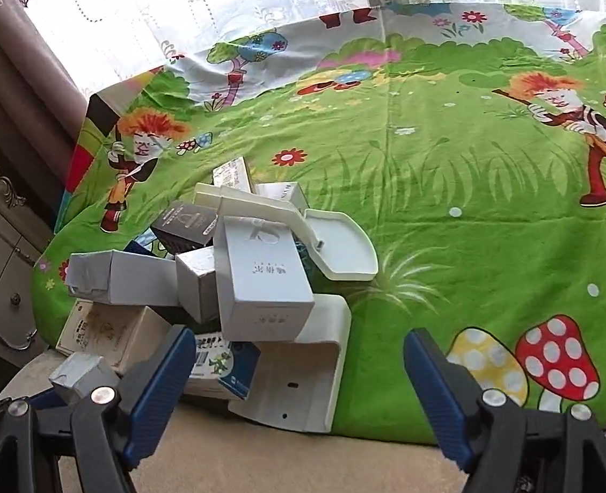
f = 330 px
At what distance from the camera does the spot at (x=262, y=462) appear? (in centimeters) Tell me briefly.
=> The spot at (x=262, y=462) has a depth from the camera of 14.2 centimeters.
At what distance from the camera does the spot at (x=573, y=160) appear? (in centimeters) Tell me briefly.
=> The spot at (x=573, y=160) has a depth from the camera of 21.7 centimeters.
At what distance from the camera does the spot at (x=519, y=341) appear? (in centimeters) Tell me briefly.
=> The spot at (x=519, y=341) has a depth from the camera of 15.9 centimeters.
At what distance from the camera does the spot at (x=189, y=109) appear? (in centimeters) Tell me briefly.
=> The spot at (x=189, y=109) has a depth from the camera of 52.6 centimeters.
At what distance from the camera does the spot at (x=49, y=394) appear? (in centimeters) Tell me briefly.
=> The spot at (x=49, y=394) has a depth from the camera of 16.5 centimeters.
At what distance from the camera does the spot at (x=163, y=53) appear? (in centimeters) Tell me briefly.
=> The spot at (x=163, y=53) has a depth from the camera of 60.5 centimeters.
